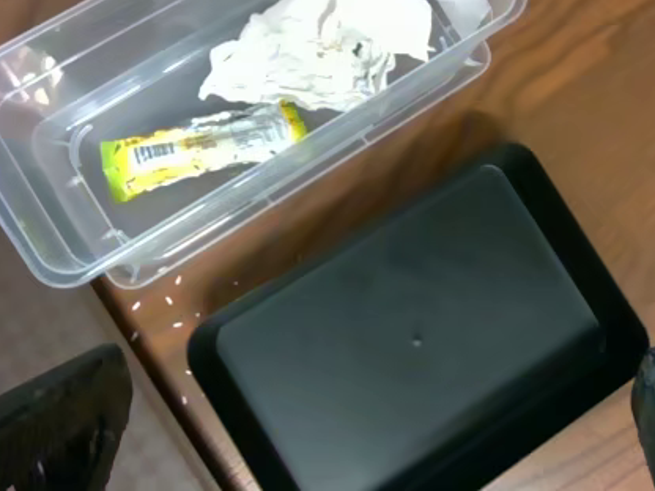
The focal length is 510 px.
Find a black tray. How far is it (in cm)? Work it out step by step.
Pixel: (405, 362)
Edges: (246, 461), (594, 252)
Size in pixels = √((594 − 246)² + (461 − 252)²) = 406 px
True size ≈ 28.1 cm
Distance from the camera = focal length × true size ÷ size in pixels = 510 × 28.1 ÷ 406 = 35.3 cm
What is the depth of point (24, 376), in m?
0.34
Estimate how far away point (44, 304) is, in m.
0.35
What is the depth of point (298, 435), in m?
0.36
